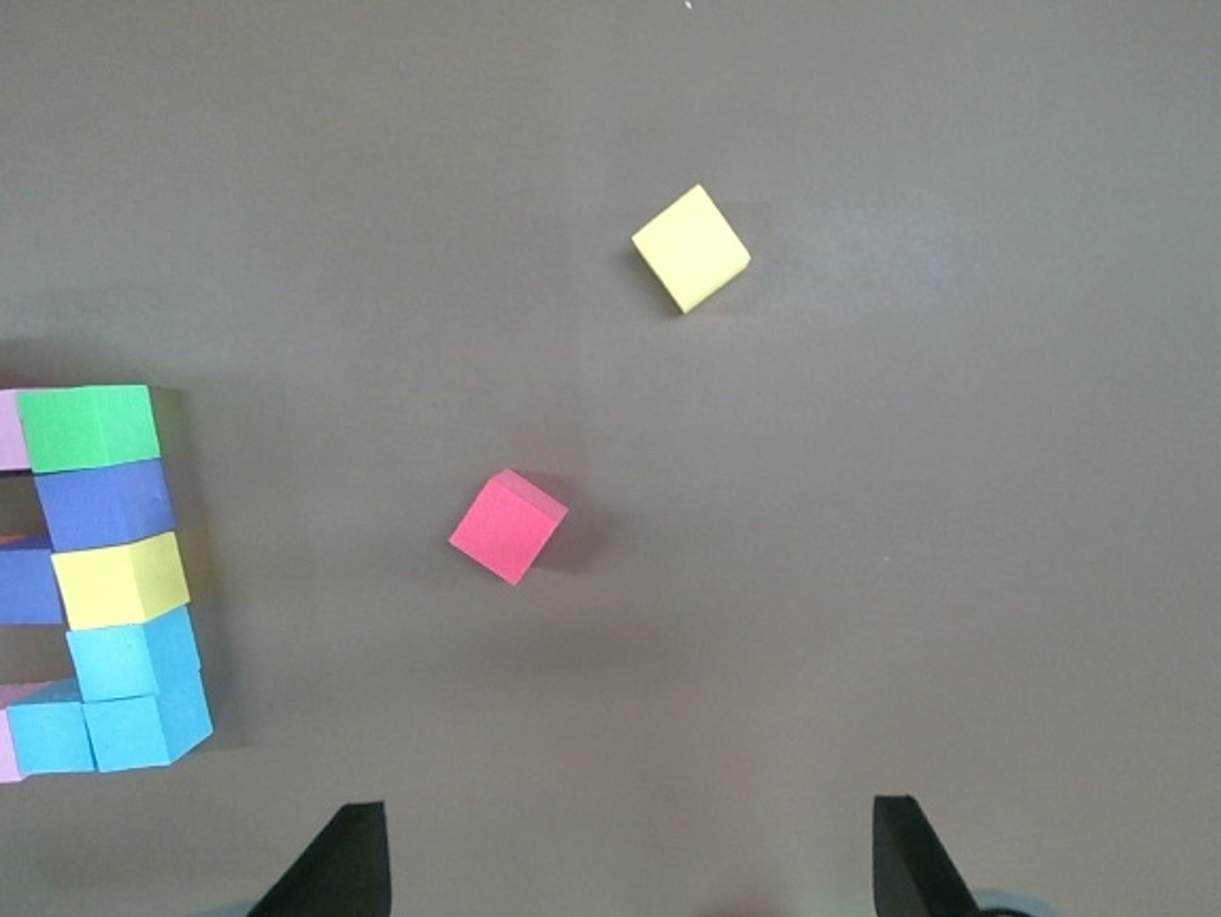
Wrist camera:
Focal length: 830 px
Which vertical edge of the frame is not the closest one to the yellow block at (130, 584), right or left?
right

If a plate must go to the right of both the yellow block at (130, 584) and the yellow-looking block at (692, 249) in the image, which one must it go beside, the yellow-looking block at (692, 249) or the yellow block at (130, 584)?
the yellow-looking block

Turn the image a quarter turn anticlockwise: which of the yellow-looking block at (692, 249) or the green block at (81, 426) is then nearer the right-hand edge?
the green block

Bucketing x into two bins where bin 0 is the left half, which does the green block at (81, 426) fall in, column 0 or column 1?
column 0

